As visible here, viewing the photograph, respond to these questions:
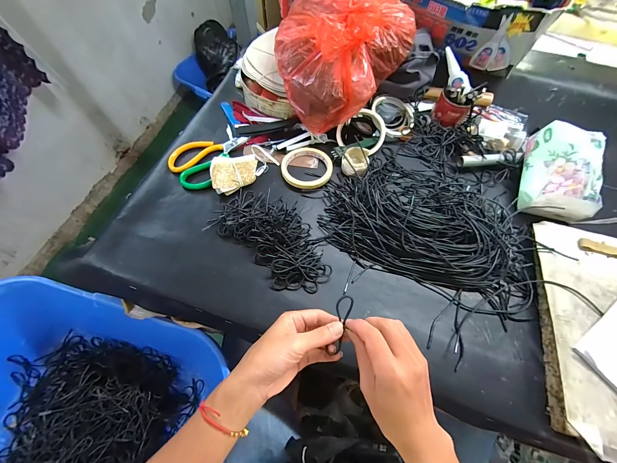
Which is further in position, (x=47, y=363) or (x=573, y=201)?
(x=47, y=363)

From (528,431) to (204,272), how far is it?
1.578ft

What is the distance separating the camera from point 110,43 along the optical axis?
109.8 cm

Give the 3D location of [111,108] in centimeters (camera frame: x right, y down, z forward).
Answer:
(-88.0, -55.0, 120.1)

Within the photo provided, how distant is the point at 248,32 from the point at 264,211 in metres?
0.478

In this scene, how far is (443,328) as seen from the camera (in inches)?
15.14

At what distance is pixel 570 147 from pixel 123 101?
1.583 meters

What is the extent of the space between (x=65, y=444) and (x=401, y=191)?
0.715 m

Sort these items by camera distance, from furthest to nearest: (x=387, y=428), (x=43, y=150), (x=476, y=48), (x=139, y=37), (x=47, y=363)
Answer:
1. (x=139, y=37)
2. (x=43, y=150)
3. (x=47, y=363)
4. (x=476, y=48)
5. (x=387, y=428)

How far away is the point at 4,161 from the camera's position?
2.596 ft

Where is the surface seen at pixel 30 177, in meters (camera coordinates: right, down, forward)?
(-1.034, -0.201, 0.998)

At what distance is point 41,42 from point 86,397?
1.091 m

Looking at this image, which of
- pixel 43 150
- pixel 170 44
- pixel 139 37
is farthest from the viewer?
pixel 170 44

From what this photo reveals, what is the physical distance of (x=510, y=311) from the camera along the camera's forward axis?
1.311 feet

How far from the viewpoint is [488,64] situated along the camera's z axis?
1.708 feet

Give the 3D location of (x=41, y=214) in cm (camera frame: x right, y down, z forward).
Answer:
(-107.4, -6.6, 108.0)

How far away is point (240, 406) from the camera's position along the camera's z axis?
0.262 metres

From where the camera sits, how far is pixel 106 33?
42.12 inches

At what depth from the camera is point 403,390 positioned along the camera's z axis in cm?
23.2

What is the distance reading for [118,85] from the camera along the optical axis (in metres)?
1.192

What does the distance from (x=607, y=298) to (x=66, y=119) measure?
1.594 metres

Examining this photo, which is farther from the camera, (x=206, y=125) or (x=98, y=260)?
(x=206, y=125)

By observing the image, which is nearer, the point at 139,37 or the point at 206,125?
the point at 206,125
